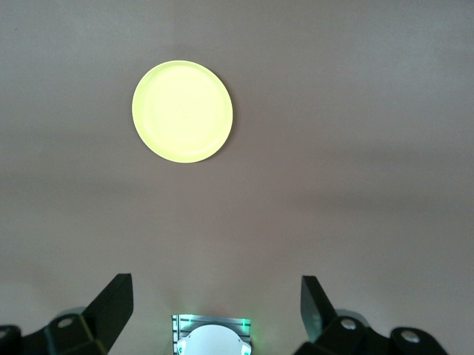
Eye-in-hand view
[request] Find the gripper-frame vertical offset from the pointing axis to the yellow plate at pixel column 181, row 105. Report lengths in centimetres.
[reply] up 15.3 cm
[request] fingertips to the yellow plate, forward component along the gripper's axis only (centimetres)?
[reply] approx. 39.3 cm
[request] left/right distance from the fingertips to the yellow plate
Report lengths in centimetres.
[reply] left 9.2 cm
